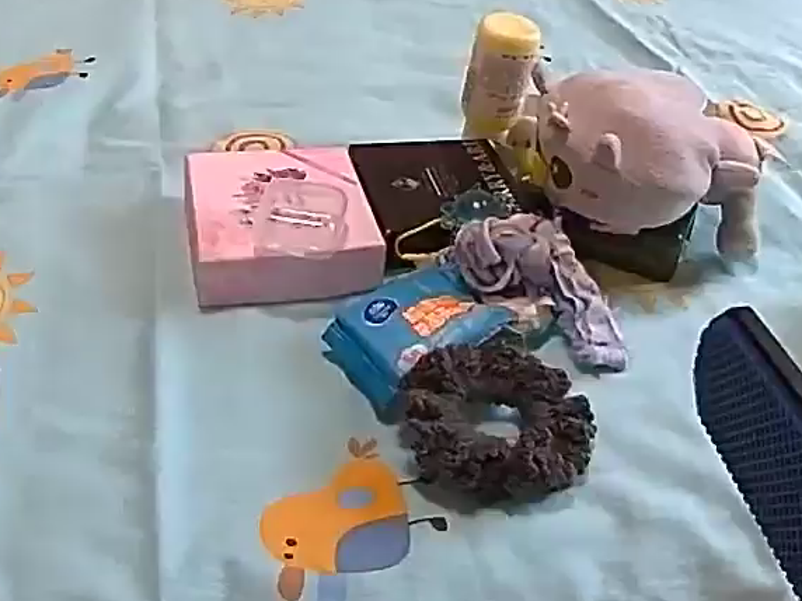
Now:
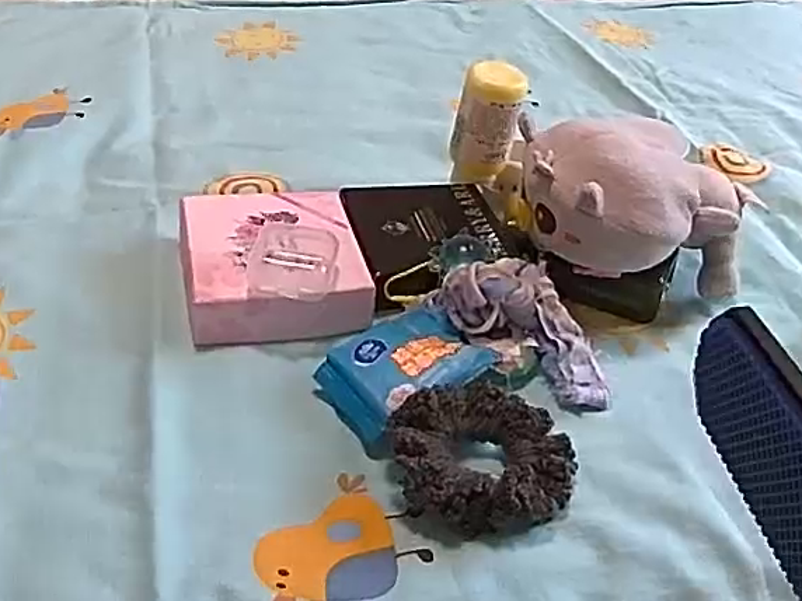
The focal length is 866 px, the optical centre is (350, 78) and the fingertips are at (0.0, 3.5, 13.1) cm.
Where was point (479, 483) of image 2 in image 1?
[494, 447]
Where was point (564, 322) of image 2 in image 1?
[581, 280]
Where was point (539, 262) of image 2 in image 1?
[554, 218]
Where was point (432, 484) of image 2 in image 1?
[446, 448]
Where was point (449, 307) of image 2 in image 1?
[462, 264]
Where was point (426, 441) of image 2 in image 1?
[440, 404]
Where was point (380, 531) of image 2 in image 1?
[392, 498]
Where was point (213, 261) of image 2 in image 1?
[218, 219]
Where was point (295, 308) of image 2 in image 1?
[302, 267]
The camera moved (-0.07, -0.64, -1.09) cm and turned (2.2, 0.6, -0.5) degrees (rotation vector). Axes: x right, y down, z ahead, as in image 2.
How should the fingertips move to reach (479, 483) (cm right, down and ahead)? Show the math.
Same point in image 1: (494, 447)
Lens distortion: too large to triangulate
Depth by eye ~ 25.3 cm
Right of the camera ~ 4.1 cm
Down from the camera ~ 13.0 cm
From the fingertips = (right, down, depth) - fingertips = (4.1, 13.0, 25.3) - (0.0, 3.5, 13.1) = (4.1, 9.5, 12.2) cm
Between the fingers? no
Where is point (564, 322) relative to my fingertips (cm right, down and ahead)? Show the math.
Same point in image 1: (581, 280)
Lens distortion: too large to triangulate
Depth by eye ~ 32.9 cm
Right of the camera ~ 8.5 cm
Down from the camera ~ 9.8 cm
From the fingertips = (right, down, depth) - fingertips = (8.5, 9.8, 32.9) - (0.0, 3.5, 13.1) = (8.5, 6.3, 19.8) cm
Between the fingers? no
